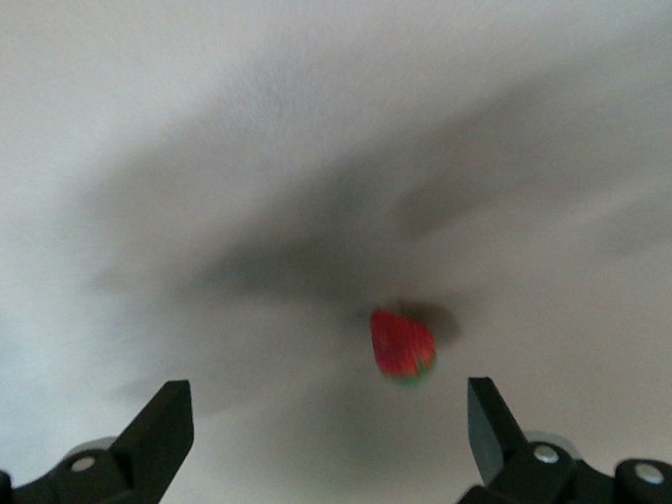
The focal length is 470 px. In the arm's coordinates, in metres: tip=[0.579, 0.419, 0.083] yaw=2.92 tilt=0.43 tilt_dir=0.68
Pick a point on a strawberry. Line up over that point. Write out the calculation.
Strawberry: pixel (402, 341)
Where the gripper would land: (382, 268)
Offset right in the picture ≈ 0.015 m
Offset up in the picture ≈ -0.026 m
Picture right, in the arm's axes = (cos(yaw), sin(yaw)) = (cos(2.92), sin(2.92)) = (-0.976, 0.220)
Picture up, in the arm's axes = (-sin(yaw), cos(yaw)) = (-0.220, -0.976)
Move = offset right × picture right + offset up × picture up = 0.015 × (-0.976, 0.220) + (-0.026) × (-0.220, -0.976) = (-0.009, 0.029) m
New position = tip + move = (0.579, 0.419) + (-0.009, 0.029) = (0.570, 0.448) m
Length of the move = √((-0.009)² + 0.029²) = 0.030 m
Lined up before the move (within 0.02 m)? 0.030 ≥ 0.02, so no
